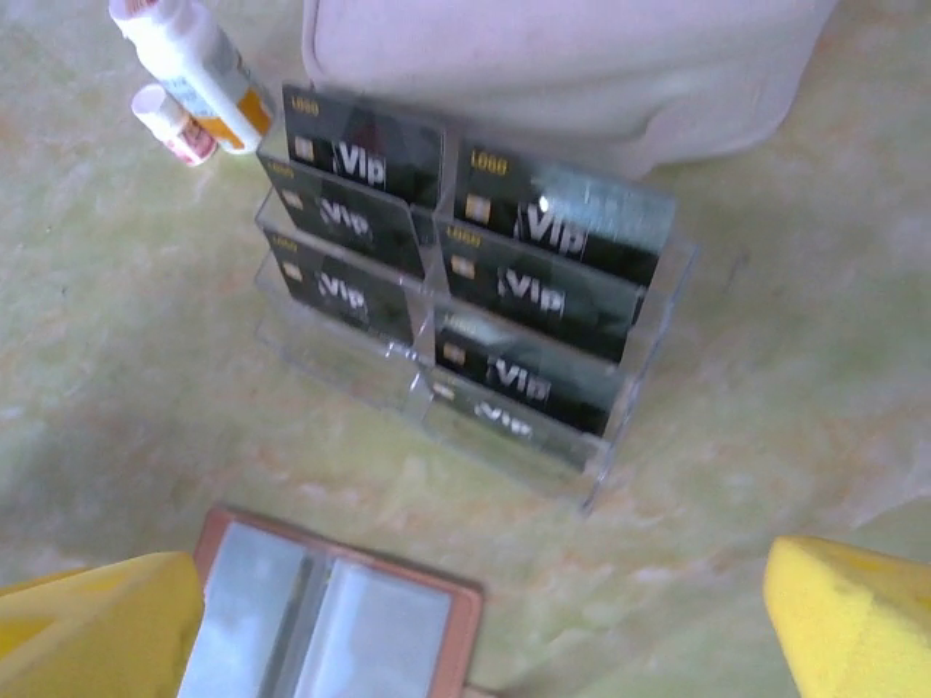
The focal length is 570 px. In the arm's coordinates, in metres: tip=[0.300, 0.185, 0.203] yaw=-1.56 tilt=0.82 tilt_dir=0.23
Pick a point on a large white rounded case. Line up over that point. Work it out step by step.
Large white rounded case: pixel (568, 58)
Where the gripper would land: (574, 563)
Gap right in the picture ≈ 0.022 m
Gap up in the picture ≈ 0.209 m
Picture right, in the arm's axes = (cos(yaw), sin(yaw)) = (cos(-1.56), sin(-1.56)) = (0.011, -1.000)
Picture up, in the arm's axes = (-sin(yaw), cos(yaw)) = (1.000, 0.011)
Move = gap right × picture right + gap up × picture up = 0.022 × (0.011, -1.000) + 0.209 × (1.000, 0.011) = (0.209, -0.020) m
Goal = tip + move = (0.300, 0.185) + (0.209, -0.020) = (0.509, 0.165) m
Distance to move = √(0.209² + (-0.020)²) = 0.210 m
Lined up to begin with (within 0.02 m)? 0.210 ≥ 0.02, so no
